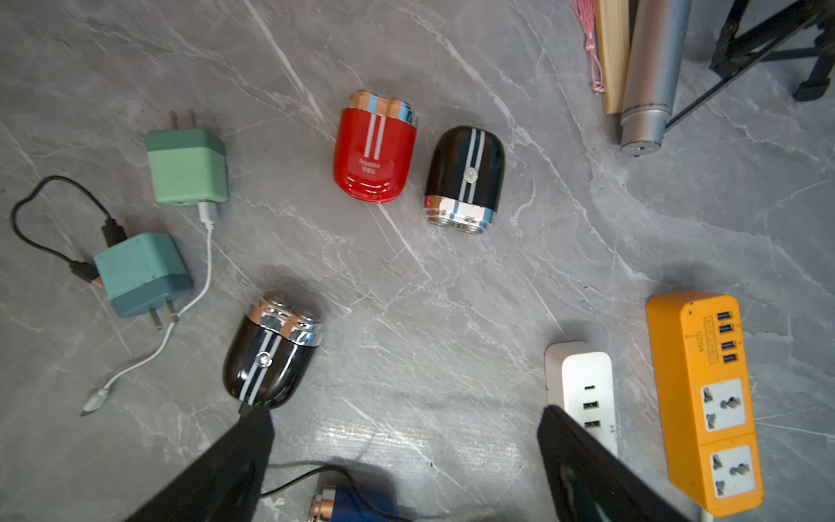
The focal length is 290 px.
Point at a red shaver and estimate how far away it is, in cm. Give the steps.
Position in the image: (378, 125)
Edge pixels: (336, 140), (411, 155)
Size in the image = √((411 - 336)² + (155 - 140)²) = 76 px
True size ≈ 5.4 cm
Distance = focal length × true size / size in the image = 290 × 5.4 / 76 = 20.6 cm
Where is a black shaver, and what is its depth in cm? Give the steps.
Position in the image: (279, 330)
Edge pixels: (235, 335), (304, 370)
Size in the image = √((304 - 235)² + (370 - 335)²) = 77 px
True size ≈ 5.2 cm
Distance = focal length × true size / size in the image = 290 × 5.2 / 77 = 19.6 cm
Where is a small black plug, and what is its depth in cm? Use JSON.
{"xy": [114, 231], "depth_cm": 20.9}
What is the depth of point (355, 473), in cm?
23.6
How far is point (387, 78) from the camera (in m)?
0.236
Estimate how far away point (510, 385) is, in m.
0.245
